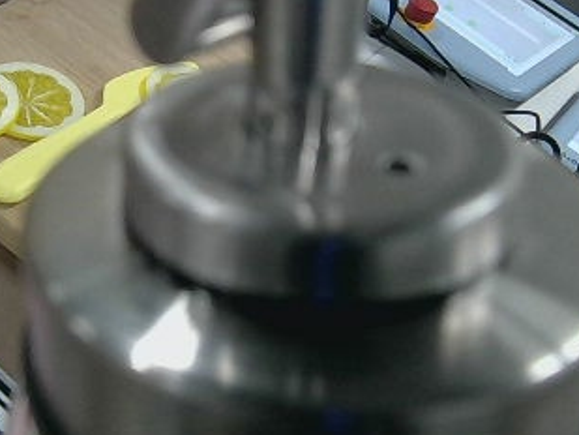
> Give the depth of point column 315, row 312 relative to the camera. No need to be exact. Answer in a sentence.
Point column 315, row 312 sits about 156 mm away.
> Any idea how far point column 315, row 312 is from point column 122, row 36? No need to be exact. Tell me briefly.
About 398 mm apart.
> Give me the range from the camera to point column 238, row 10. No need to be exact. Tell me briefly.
Close to 156 mm.
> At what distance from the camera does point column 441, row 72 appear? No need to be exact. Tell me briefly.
About 820 mm from the camera.
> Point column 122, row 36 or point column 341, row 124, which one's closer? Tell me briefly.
Going with point column 341, row 124.
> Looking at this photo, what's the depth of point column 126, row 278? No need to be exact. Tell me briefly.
Close to 163 mm.
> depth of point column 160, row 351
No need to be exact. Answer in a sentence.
The camera is 153 mm from point column 160, row 351.
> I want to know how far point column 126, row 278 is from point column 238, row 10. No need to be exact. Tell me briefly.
roughly 54 mm
